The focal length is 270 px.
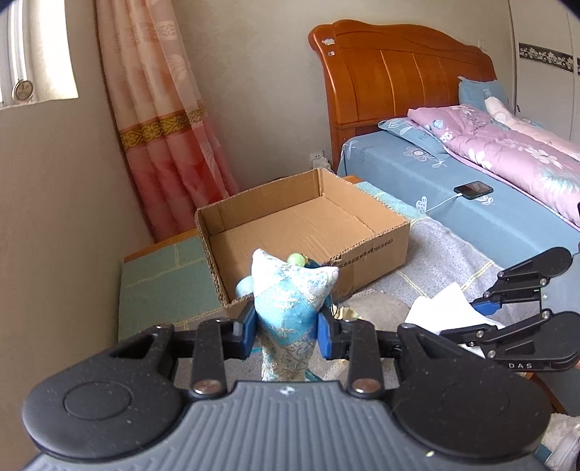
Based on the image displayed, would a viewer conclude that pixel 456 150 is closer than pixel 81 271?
No

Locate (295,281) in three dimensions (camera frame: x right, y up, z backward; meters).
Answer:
(0.004, -0.017, -0.119)

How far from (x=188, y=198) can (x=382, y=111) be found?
1.044 metres

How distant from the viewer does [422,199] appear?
0.845m

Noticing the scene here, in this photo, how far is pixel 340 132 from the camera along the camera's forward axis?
121.4 centimetres

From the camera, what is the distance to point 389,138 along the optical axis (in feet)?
3.865

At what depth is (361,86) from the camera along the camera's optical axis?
1124mm

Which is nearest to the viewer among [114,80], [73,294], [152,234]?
[73,294]

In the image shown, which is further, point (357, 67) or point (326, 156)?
point (326, 156)

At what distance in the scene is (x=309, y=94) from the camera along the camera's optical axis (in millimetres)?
1237

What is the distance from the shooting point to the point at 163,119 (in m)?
0.707

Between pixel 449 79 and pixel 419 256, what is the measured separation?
163.5 centimetres

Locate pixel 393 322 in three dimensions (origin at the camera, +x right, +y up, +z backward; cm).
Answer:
(12.0, -8.9, -27.8)

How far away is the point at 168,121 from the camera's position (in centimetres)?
71.8

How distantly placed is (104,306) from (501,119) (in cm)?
192.5

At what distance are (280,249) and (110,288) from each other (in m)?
0.303

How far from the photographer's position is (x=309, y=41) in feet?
3.439

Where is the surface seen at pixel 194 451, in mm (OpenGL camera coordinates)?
(-18, -40, -38)

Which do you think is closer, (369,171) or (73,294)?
(73,294)

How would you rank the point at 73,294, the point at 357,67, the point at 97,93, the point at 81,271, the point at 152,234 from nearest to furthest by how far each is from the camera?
the point at 73,294 → the point at 81,271 → the point at 97,93 → the point at 152,234 → the point at 357,67

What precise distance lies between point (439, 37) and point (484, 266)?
1.783m

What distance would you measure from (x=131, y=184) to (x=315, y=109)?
0.990 metres

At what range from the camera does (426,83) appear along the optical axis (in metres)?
1.231
